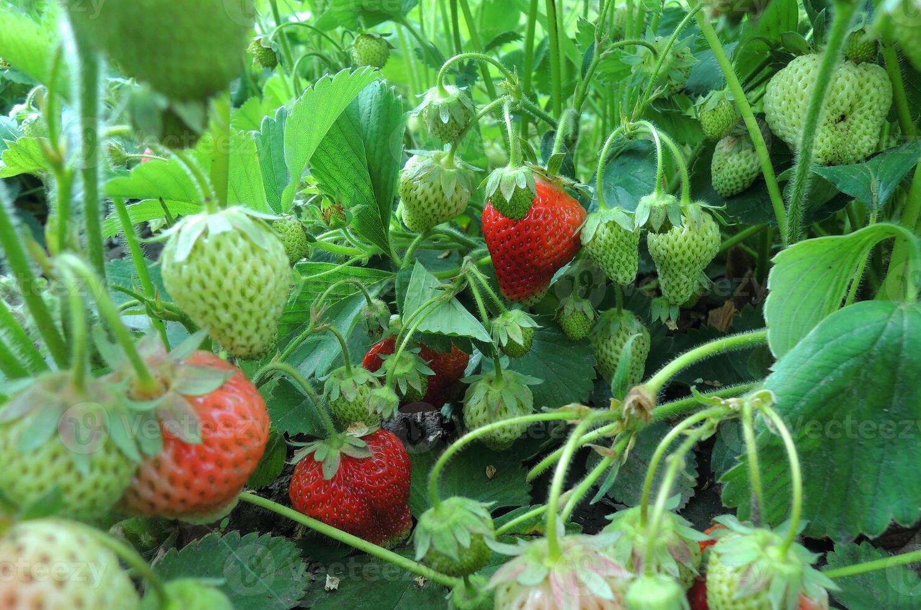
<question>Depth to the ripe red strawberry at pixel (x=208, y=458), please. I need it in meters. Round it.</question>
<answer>Somewhere near 0.22m.</answer>
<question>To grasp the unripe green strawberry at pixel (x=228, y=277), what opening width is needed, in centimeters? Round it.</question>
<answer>Maybe 3cm.</answer>
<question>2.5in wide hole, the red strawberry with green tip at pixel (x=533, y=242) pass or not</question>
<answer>yes</answer>
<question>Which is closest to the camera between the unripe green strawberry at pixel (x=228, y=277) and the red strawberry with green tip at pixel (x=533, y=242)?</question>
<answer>The unripe green strawberry, by the look of it.</answer>
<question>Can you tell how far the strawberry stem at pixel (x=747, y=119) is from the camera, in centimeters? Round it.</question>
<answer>Somewhere near 30cm.</answer>
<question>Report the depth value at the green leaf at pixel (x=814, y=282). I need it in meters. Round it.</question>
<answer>The green leaf at pixel (x=814, y=282) sits about 0.26m away.</answer>
